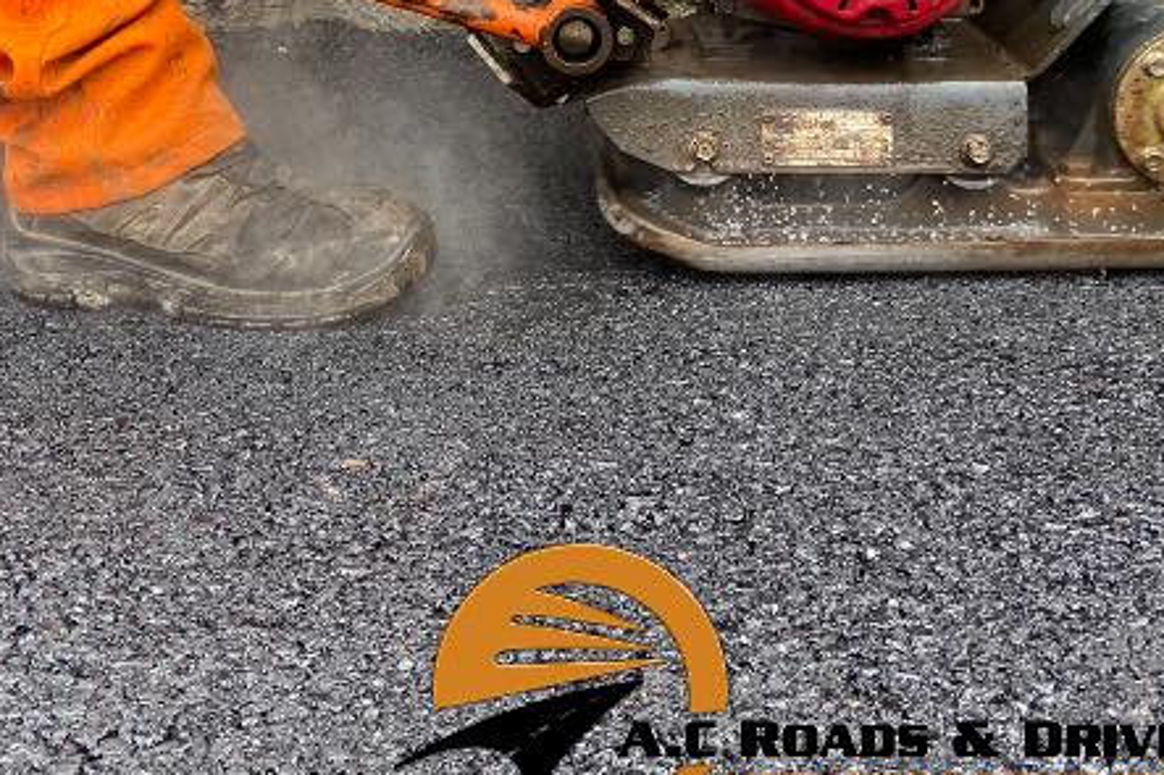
Q: From the camera's point of view, is point column 319, row 24 or point column 27, row 487 farther away?
A: point column 319, row 24
Q: How far does the camera sit from the steel base plate located at column 1033, row 216?
A: 1.67 m
Q: How far away from the viewer does the work boot located at column 229, row 248 sit?
A: 1.67 m
Q: Say the depth of point column 553, row 38.
A: 1.69 m
Q: 3 m — is point column 332, row 243 closer than that to the camera? (Y/N)
A: Y
